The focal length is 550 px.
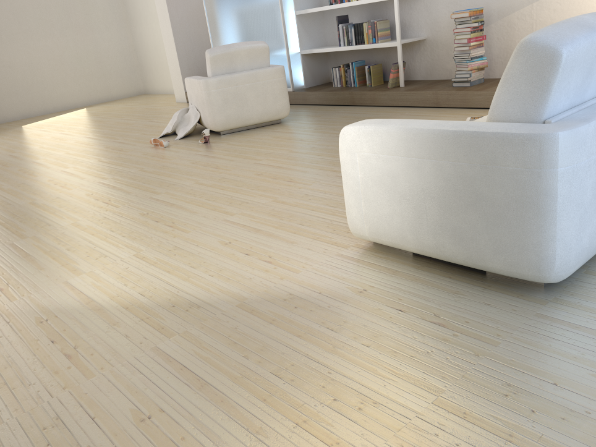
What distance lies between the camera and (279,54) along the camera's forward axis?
689 centimetres

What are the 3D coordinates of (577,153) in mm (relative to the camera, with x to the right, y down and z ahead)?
(837, -211, 1639)

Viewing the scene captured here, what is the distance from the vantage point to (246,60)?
5506 mm

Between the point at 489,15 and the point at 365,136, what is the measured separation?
4042 millimetres

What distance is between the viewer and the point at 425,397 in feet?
4.76

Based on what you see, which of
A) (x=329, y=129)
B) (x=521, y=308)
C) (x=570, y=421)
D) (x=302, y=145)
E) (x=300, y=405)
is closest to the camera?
(x=570, y=421)

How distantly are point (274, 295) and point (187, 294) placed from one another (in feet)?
1.24

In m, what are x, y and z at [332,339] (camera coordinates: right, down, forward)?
(0.11, 0.38, 1.77)

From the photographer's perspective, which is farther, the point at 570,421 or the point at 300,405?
the point at 300,405

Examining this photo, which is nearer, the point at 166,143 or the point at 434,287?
the point at 434,287

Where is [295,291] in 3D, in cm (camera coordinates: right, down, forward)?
(-1, 26, 213)

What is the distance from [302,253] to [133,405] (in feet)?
3.56

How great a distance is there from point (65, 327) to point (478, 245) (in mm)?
1569

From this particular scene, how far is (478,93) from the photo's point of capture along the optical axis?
4.98 metres

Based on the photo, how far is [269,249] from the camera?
8.42 ft

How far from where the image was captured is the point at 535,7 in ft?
16.6

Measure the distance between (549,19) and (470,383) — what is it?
457cm

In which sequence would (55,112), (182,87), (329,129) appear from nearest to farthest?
1. (329,129)
2. (182,87)
3. (55,112)

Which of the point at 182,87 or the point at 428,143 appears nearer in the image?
the point at 428,143

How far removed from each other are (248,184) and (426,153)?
1935 millimetres

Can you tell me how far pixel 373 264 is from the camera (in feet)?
7.40

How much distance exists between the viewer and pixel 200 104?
5.62 m

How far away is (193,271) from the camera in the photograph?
2.45m
